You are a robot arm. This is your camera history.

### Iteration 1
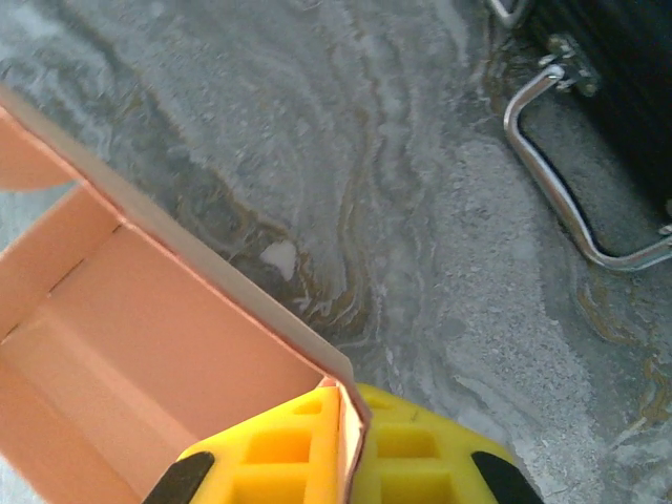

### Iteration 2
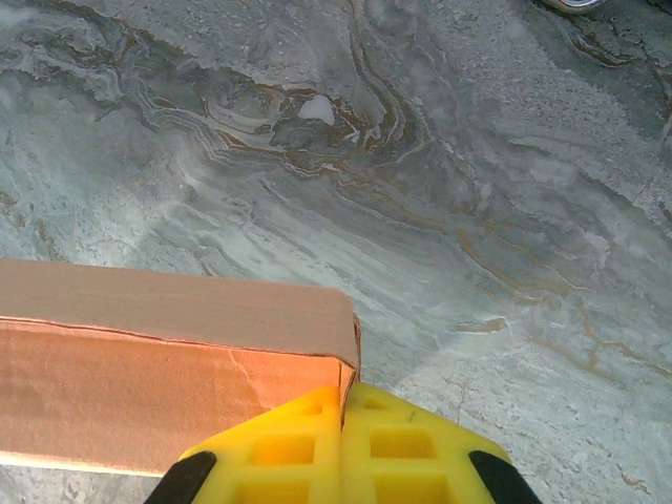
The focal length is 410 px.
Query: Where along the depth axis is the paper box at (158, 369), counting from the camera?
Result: 9.6 cm.
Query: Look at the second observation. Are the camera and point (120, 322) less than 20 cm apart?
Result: Yes.
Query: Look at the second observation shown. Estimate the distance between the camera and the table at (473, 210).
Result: 21.5 cm.
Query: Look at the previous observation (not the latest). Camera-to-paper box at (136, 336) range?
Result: 21.1 cm.
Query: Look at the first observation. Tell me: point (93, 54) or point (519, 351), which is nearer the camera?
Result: Point (519, 351).
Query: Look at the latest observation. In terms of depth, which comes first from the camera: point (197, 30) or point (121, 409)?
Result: Point (121, 409).
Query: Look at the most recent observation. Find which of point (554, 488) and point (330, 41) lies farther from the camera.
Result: Point (330, 41).
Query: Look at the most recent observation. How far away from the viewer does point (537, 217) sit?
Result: 21.2 cm.
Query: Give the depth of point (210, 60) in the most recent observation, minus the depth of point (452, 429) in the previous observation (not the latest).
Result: 18.2 cm.
